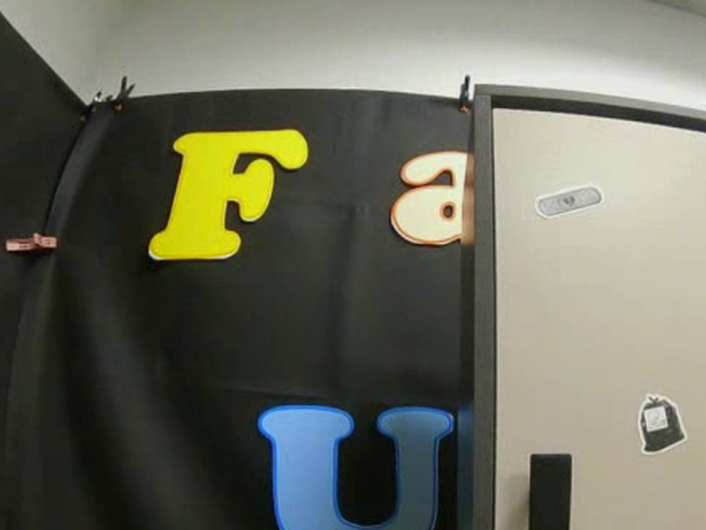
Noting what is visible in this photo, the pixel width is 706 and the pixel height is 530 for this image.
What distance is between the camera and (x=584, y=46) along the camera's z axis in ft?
4.043

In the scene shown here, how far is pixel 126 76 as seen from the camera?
45.48 inches

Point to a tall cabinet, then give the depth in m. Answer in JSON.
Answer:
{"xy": [668, 459], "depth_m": 0.317}

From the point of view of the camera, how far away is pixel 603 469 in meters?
0.325

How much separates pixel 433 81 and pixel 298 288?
66.1cm

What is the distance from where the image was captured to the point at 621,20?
128.7cm

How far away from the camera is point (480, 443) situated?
1.160 ft

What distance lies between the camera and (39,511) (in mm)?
724

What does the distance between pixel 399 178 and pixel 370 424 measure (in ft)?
1.726

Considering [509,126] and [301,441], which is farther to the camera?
[301,441]

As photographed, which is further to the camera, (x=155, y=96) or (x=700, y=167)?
(x=155, y=96)

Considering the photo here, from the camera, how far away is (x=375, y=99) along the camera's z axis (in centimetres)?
109.2

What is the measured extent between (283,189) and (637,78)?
0.992m

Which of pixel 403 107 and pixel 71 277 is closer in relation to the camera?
pixel 71 277

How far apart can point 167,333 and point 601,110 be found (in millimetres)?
776

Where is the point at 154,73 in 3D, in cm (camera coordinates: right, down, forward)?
(-50.7, -56.0, 115.8)

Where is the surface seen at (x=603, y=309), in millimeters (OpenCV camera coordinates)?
(195, 34, 371)

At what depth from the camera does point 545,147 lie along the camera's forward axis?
1.431ft
